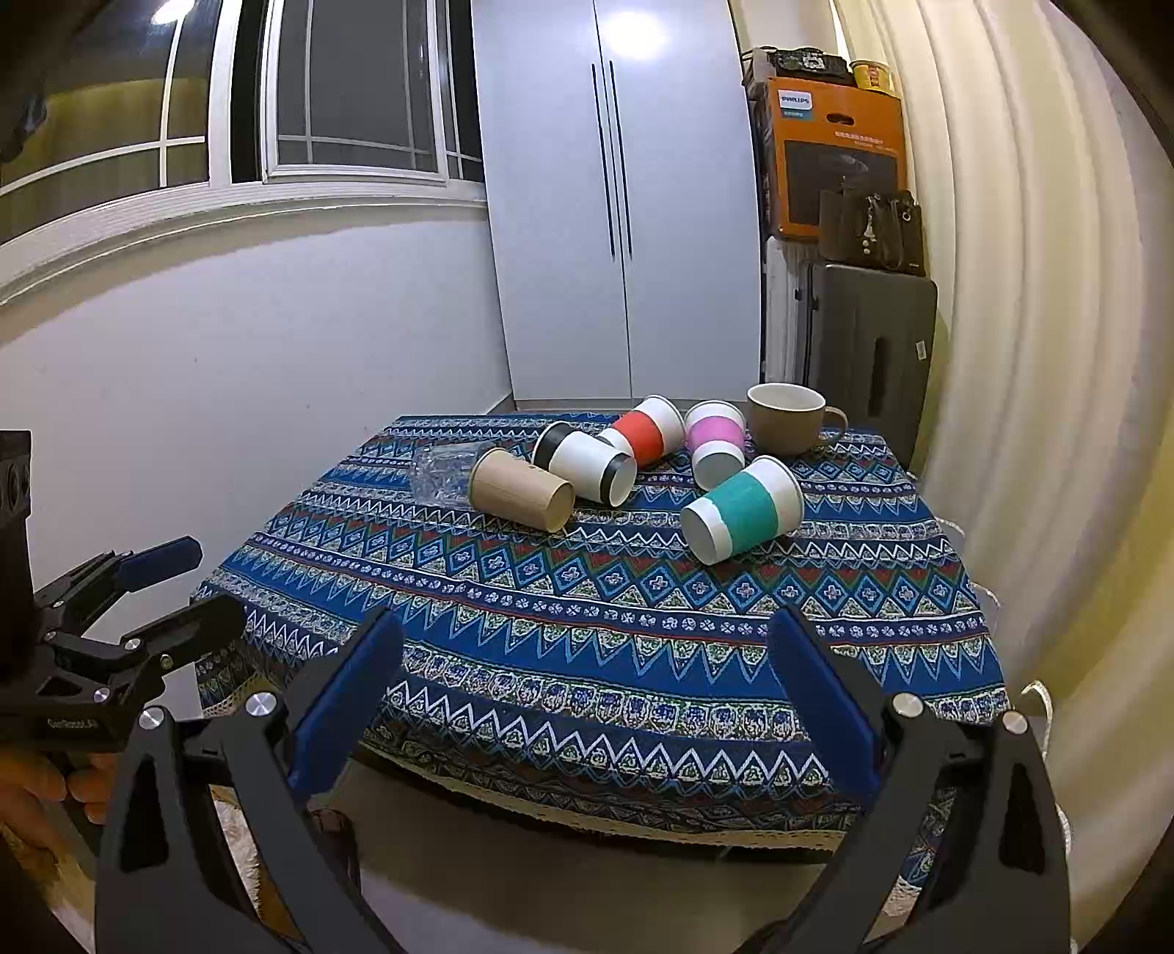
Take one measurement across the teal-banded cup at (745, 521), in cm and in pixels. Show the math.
Physical size: about 6.0 cm
Edge pixels: (727, 479), (757, 546)
Size in pixels = sqrt((757 - 727)^2 + (546 - 479)^2) = 73 px
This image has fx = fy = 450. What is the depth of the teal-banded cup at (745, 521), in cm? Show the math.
Depth = focal length * physical size / size in pixels = 450 * 6.0 / 73 = 37.0 cm
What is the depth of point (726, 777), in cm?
20.6
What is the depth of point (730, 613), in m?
0.315
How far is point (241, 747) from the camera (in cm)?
5.1
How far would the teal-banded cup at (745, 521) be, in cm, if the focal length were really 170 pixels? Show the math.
Depth = focal length * physical size / size in pixels = 170 * 6.0 / 73 = 14.0 cm
